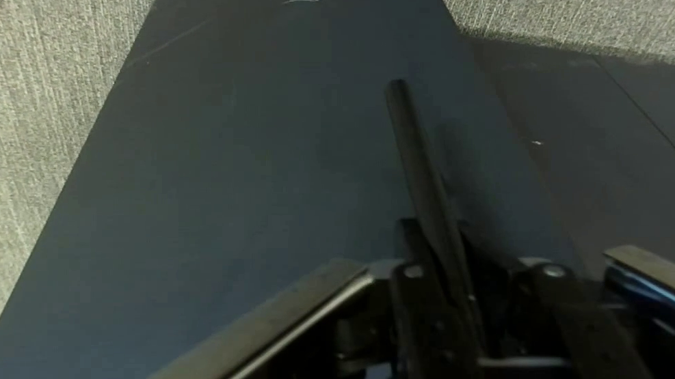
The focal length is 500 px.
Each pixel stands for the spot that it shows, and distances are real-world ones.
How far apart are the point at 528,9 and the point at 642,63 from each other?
0.230 meters

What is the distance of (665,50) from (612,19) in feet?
0.440

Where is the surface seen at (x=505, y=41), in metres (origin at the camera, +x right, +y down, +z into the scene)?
(0.281, -0.249, 0.837)

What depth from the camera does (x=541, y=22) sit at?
0.848 metres

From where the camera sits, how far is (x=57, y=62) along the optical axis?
0.850m

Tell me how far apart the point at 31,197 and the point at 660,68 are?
47.65 inches

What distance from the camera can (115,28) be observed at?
81.7 cm

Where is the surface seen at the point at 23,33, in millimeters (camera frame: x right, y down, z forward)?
(-494, -246, 815)

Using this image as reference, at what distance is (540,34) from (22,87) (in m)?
0.891

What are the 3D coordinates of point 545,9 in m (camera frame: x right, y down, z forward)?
(0.348, -0.301, 0.834)

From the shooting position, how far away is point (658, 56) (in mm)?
899

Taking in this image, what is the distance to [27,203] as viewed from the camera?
1.043 metres

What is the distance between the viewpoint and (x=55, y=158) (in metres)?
0.974

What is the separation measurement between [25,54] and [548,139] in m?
0.811

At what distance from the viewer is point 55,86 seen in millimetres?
877

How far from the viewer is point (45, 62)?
84.9cm

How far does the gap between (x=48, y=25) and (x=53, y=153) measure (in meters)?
0.260

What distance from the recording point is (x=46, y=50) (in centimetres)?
83.5
